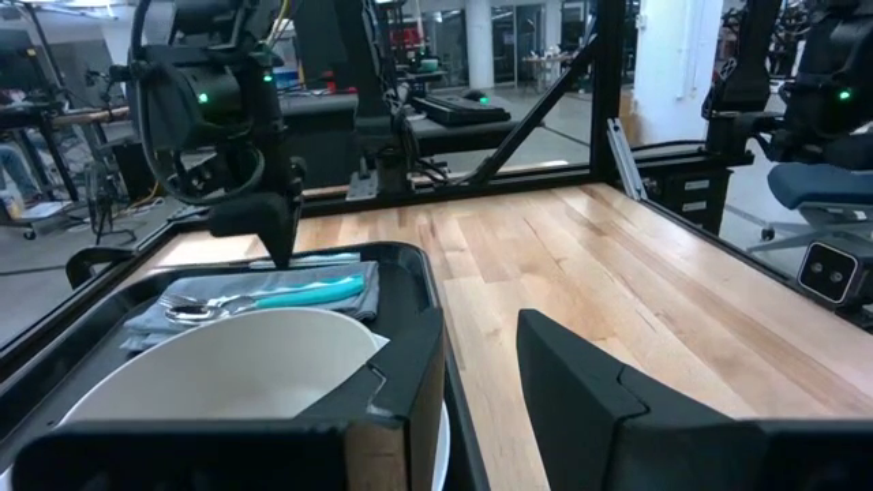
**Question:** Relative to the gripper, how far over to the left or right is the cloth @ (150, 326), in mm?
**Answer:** Roughly 296 mm left for the cloth @ (150, 326).

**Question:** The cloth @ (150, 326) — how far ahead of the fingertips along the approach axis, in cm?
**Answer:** The cloth @ (150, 326) is 28.1 cm ahead.

